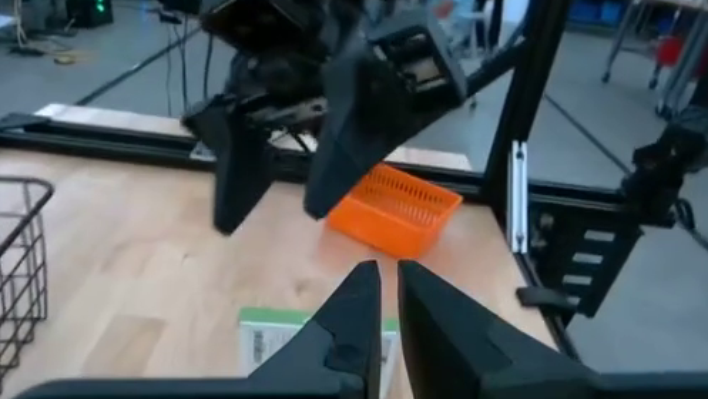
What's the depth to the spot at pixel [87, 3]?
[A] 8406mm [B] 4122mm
B
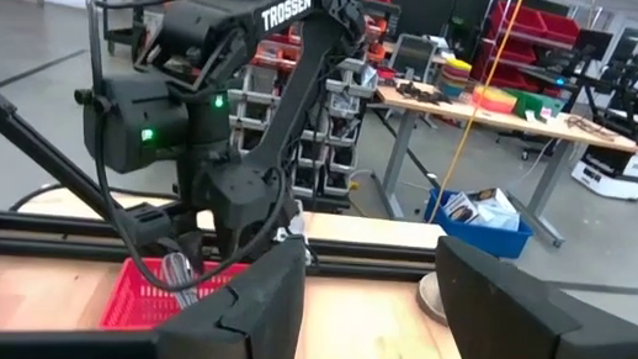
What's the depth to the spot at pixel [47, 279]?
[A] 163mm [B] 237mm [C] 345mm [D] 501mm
D
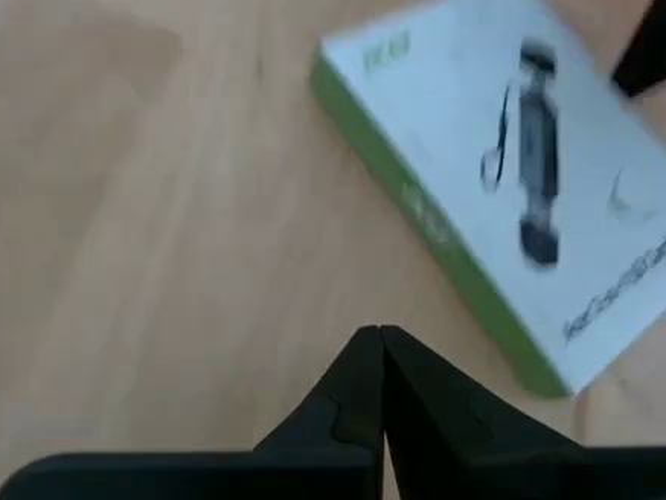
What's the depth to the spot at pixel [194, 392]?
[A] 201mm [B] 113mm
B
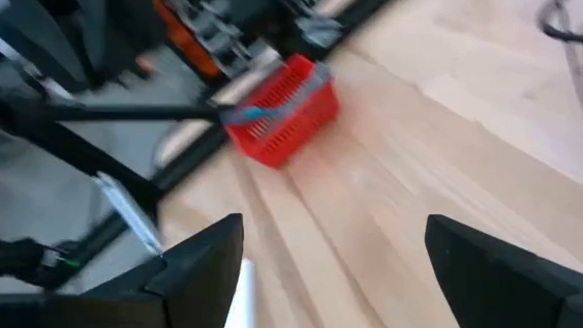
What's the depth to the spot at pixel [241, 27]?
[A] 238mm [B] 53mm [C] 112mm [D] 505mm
D
